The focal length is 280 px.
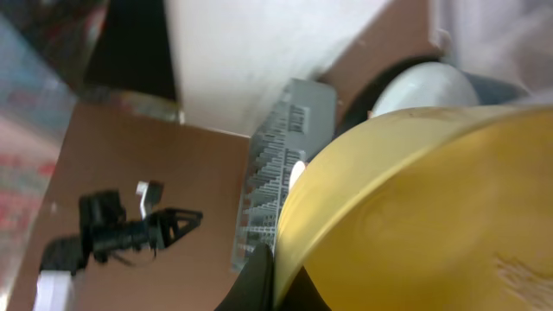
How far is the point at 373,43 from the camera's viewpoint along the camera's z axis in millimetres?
500

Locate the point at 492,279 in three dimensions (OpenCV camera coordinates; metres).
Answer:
(0.100, 0.057, 0.126)

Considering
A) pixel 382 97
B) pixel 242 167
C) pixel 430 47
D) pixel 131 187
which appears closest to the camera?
pixel 430 47

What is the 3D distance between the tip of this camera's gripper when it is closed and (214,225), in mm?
1106

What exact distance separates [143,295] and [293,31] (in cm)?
103.2

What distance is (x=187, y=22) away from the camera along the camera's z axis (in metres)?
0.60

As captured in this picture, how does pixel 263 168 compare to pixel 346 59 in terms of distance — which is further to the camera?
pixel 263 168

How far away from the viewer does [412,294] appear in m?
0.14

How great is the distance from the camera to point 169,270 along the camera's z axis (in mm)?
1062

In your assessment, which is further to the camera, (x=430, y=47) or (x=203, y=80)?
(x=203, y=80)

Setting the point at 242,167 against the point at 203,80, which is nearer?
the point at 203,80

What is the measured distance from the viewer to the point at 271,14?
1.785 ft

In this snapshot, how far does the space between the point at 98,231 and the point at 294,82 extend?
0.49m

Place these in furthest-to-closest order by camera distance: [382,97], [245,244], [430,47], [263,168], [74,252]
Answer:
[245,244], [263,168], [74,252], [382,97], [430,47]

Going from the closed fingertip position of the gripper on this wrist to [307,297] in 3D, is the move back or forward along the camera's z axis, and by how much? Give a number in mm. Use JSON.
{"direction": "back", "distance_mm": 35}

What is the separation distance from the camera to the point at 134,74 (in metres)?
0.90

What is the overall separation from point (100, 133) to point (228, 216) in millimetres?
611

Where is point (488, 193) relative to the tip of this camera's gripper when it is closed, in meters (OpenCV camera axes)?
(0.096, -0.017, 0.029)

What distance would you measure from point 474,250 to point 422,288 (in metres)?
0.03

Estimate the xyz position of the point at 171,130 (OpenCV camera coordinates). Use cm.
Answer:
(-43.3, -10.5, 118.4)

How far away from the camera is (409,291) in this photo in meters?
0.14

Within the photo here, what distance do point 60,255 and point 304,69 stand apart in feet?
2.12

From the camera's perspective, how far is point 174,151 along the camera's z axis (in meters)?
1.17

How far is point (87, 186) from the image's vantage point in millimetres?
1062

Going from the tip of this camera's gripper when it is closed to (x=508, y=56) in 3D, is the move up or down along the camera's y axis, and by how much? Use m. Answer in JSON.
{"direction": "up", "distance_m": 0.106}

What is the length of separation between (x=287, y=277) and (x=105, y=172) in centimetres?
121.6

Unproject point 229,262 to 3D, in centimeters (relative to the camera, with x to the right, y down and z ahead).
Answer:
(-17.9, 43.1, 112.4)
